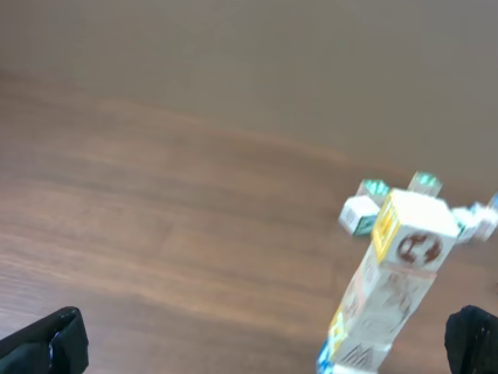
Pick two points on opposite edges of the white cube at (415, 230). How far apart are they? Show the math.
Actual size ≈ 4.0 cm
Opposite edges: (406, 267), (424, 195)
Size in the image = √((424 - 406)² + (267 - 195)²) = 74 px
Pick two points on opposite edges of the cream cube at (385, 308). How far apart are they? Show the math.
Actual size ≈ 3.8 cm
Opposite edges: (348, 290), (407, 319)
Size in the image = √((407 - 348)² + (319 - 290)²) = 66 px
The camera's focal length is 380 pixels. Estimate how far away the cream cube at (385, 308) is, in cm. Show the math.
Depth = focal length × actual size / size in the image = 380 × 3.8 / 66 = 21.9 cm
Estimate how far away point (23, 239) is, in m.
0.310
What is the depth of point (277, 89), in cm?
57.9
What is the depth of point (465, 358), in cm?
9.1
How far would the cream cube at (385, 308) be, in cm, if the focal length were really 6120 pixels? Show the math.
Depth = focal length × actual size / size in the image = 6120 × 3.8 / 66 = 352.4 cm
